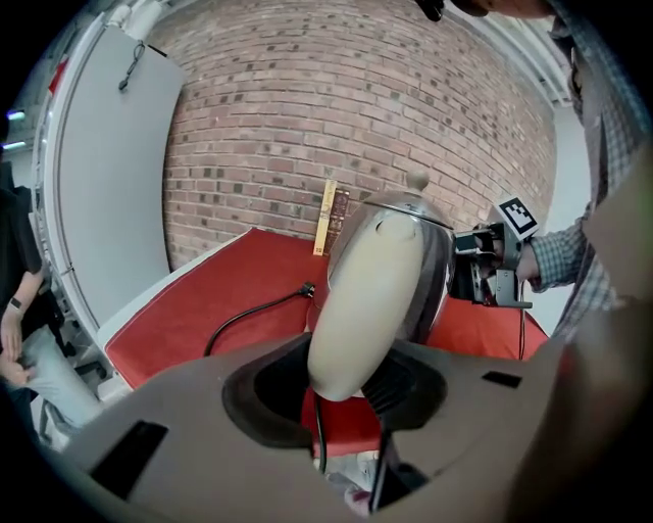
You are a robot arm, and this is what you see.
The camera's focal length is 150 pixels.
1. The cream handle at x=367, y=307 and the point at x=373, y=152: which one is nearer to the camera?
cream handle at x=367, y=307
2. Guess how far the point at x=454, y=152 is from the lens. Answer in centimeters.
50.3
3. So how far away from us is the point at x=334, y=392 in this picture? Answer in centimeters.
6.7
4. What depth would a depth sensor at the camera report for the point at x=466, y=227? Answer in centimeters.
63.6
